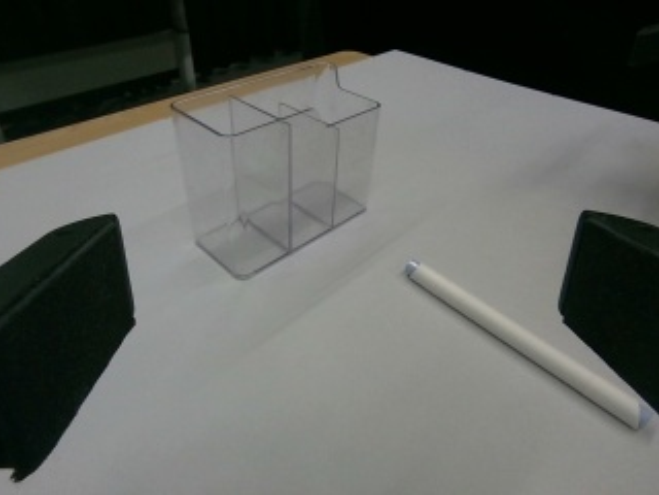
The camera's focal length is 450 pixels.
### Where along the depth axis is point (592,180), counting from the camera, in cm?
41.4 cm

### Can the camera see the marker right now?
Yes

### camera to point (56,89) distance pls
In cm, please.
154.2 cm

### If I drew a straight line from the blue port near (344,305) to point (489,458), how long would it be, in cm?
Not in view

